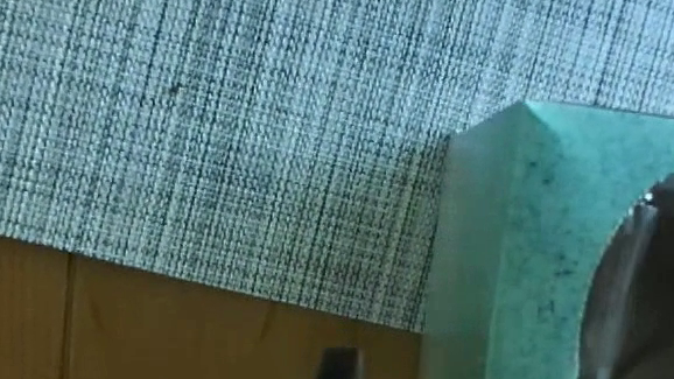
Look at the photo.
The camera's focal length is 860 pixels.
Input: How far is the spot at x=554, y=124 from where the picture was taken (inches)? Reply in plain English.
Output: Measured from the camera, the spot at x=554, y=124 is 8.3 inches away.
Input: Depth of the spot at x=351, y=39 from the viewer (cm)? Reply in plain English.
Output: Seen from the camera, the spot at x=351, y=39 lies at a depth of 33.7 centimetres.
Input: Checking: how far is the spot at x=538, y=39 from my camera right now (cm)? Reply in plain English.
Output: The spot at x=538, y=39 appears at a camera distance of 33.7 centimetres.
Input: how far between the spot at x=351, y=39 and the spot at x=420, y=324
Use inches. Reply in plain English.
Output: A straight line from the spot at x=351, y=39 to the spot at x=420, y=324 would be 4.5 inches long.
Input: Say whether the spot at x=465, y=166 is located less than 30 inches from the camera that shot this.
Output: Yes
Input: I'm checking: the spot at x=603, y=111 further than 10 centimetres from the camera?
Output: Yes
